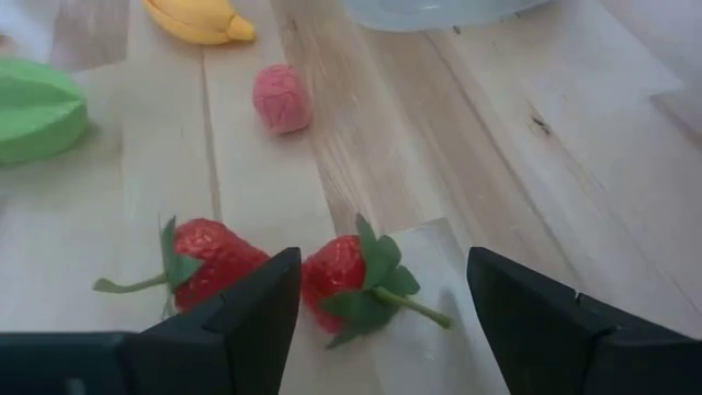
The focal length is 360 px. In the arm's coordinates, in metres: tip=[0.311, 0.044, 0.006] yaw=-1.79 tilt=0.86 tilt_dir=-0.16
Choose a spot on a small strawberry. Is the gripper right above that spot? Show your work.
Small strawberry: pixel (359, 285)
Spot straight below the gripper: (386, 270)
Gap right in the image ≈ -0.009 m
Gap up in the image ≈ -0.005 m
Image right, in the arm's axes = (cos(yaw), sin(yaw)) = (cos(-1.79), sin(-1.79)) = (-0.217, -0.976)
Image up, in the arm's axes = (-sin(yaw), cos(yaw)) = (0.976, -0.217)
Move = gap right × image right + gap up × image up = -0.009 × (-0.217, -0.976) + (-0.005) × (0.976, -0.217) = (-0.003, 0.010) m
Target = tip + move = (0.311, 0.044) + (-0.003, 0.010) = (0.308, 0.054) m
Length of the move = √((-0.003)² + 0.010²) = 0.010 m
Lined up (within 0.02 m)? 0.010 < 0.02, so yes
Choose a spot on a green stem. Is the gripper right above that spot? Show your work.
Green stem: pixel (381, 292)
Spot straight below the gripper: (386, 270)
Gap right in the image ≈ -0.002 m
Gap up in the image ≈ -0.007 m
Image right, in the arm's axes = (cos(yaw), sin(yaw)) = (cos(-1.79), sin(-1.79)) = (-0.217, -0.976)
Image up, in the arm's axes = (-sin(yaw), cos(yaw)) = (0.976, -0.217)
Move = gap right × image right + gap up × image up = -0.002 × (-0.217, -0.976) + (-0.007) × (0.976, -0.217) = (-0.006, 0.003) m
Target = tip + move = (0.311, 0.044) + (-0.006, 0.003) = (0.305, 0.047) m
Length of the move = √((-0.006)² + 0.003²) = 0.007 m
Lined up (within 0.02 m)? 0.007 < 0.02, so yes
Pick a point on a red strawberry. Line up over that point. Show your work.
Red strawberry: pixel (335, 268)
Spot straight below the gripper: (386, 270)
Gap right in the image ≈ -0.016 m
Gap up in the image ≈ -0.001 m
Image right, in the arm's axes = (cos(yaw), sin(yaw)) = (cos(-1.79), sin(-1.79)) = (-0.217, -0.976)
Image up, in the arm's axes = (-sin(yaw), cos(yaw)) = (0.976, -0.217)
Move = gap right × image right + gap up × image up = -0.016 × (-0.217, -0.976) + (-0.001) × (0.976, -0.217) = (0.002, 0.016) m
Target = tip + move = (0.311, 0.044) + (0.002, 0.016) = (0.313, 0.060) m
Length of the move = √(0.002² + 0.016²) = 0.016 m
Already lined up (within 0.02 m)? 0.016 < 0.02, so yes
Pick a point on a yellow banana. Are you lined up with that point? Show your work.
Yellow banana: pixel (203, 21)
Spot straight below the gripper: (386, 270)
Gap right in the image ≈ -0.089 m
Gap up in the image ≈ 0.134 m
Image right, in the arm's axes = (cos(yaw), sin(yaw)) = (cos(-1.79), sin(-1.79)) = (-0.217, -0.976)
Image up, in the arm's axes = (-sin(yaw), cos(yaw)) = (0.976, -0.217)
Move = gap right × image right + gap up × image up = -0.089 × (-0.217, -0.976) + 0.134 × (0.976, -0.217) = (0.150, 0.058) m
Target = tip + move = (0.311, 0.044) + (0.150, 0.058) = (0.461, 0.102) m
Length of the move = √(0.150² + 0.058²) = 0.161 m
Lined up (within 0.02 m)? 0.161 ≥ 0.02, so no
